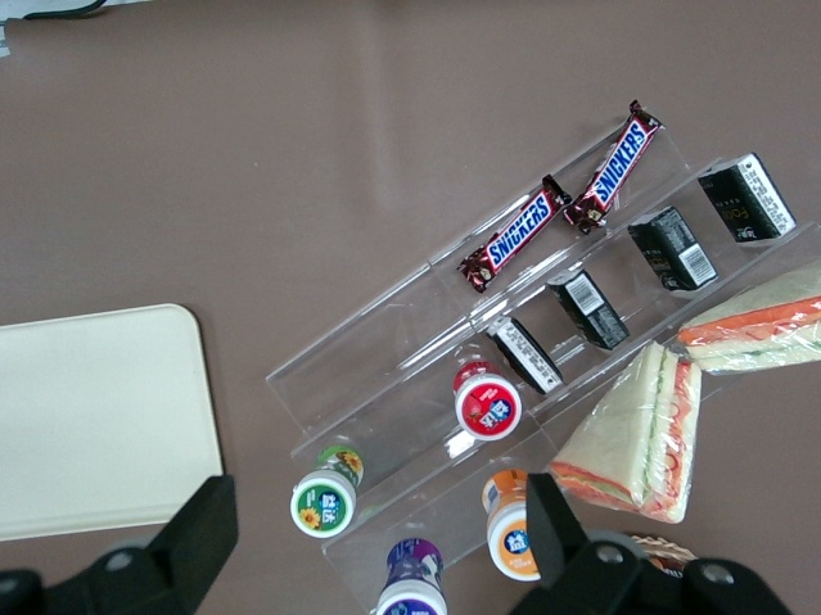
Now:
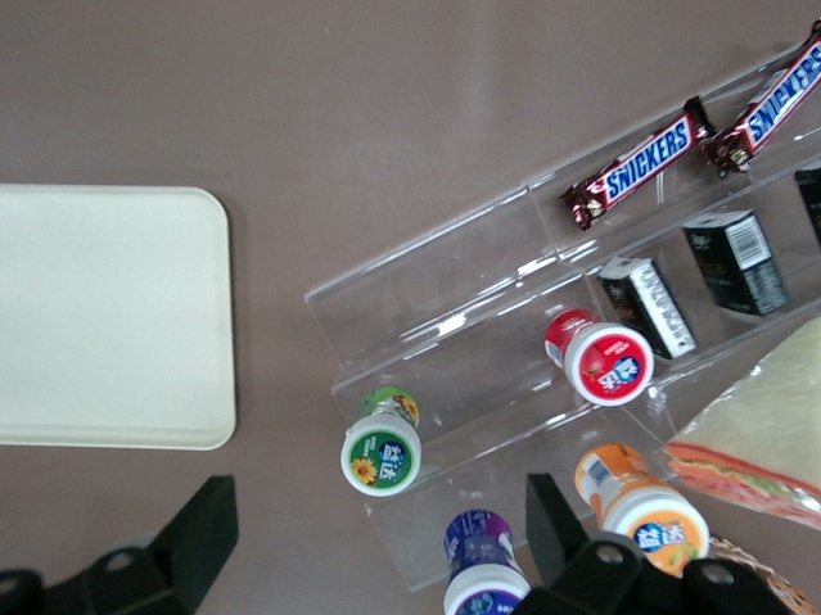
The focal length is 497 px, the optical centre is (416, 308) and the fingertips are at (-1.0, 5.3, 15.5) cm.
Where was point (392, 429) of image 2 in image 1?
[326, 482]
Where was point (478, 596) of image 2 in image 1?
[395, 605]
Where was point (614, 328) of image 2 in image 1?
[485, 378]
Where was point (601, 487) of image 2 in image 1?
[491, 506]
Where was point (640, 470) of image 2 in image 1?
[519, 489]
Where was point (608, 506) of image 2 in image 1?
[489, 521]
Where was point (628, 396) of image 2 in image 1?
[506, 430]
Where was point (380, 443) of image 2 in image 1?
[319, 494]
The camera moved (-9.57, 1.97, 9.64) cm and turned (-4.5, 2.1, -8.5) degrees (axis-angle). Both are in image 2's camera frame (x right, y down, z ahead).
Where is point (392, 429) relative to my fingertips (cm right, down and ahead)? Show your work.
Same point in image 1: (326, 482)
Lens distortion: small
With the camera's turn undone = (326, 482) rotated by (4.5, -2.1, 8.5) degrees = (288, 424)
Disparity in x = 288 − 392 = -104 px
Pixels from centre = 288 − 416 = -128 px
Depth = (focal length × move right − pixels from centre × move ahead) / disparity = (497 × (-9.57) − (-128) × 9.64) / (-104) = (-4756.29 − (-1233.92)) / (-104) = -3522.37 / (-104) = 33.9 cm
Right of the camera = (x − centre x) × depth / focal length = (392 − 416) × 33.9 / 497 = -1.6 cm
Down from the camera = (y − centre y) × depth / focal length = (429 − 308) × 33.9 / 497 = 8.3 cm
From the fingertips = (right, down, depth) − fingertips = (-1.6, 8.3, 33.9) − (-1.0, 5.3, 15.5) = (-0.6, 3.0, 18.4) cm
Is that point where the fingertips would close? no
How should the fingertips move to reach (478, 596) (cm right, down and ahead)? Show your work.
Same point in image 1: (395, 605)
Lens distortion: small
With the camera's turn undone = (395, 605) rotated by (4.5, -2.1, 8.5) degrees = (339, 548)
Disparity in x = 339 − 478 = -139 px
Pixels from centre = 339 − 416 = -77 px
Depth = (focal length × move right − pixels from centre × move ahead) / disparity = (497 × (-9.57) − (-77) × 9.64) / (-139) = (-4756.29 − (-742.28)) / (-139) = -4014.01 / (-139) = 28.9 cm
Right of the camera ≈ 3.6 cm
Down from the camera ≈ 16.9 cm
From the fingertips = (right, down, depth) − fingertips = (3.6, 16.9, 28.9) − (-1.0, 5.3, 15.5) = (4.6, 11.6, 13.4) cm
Is that point where the fingertips would close? no
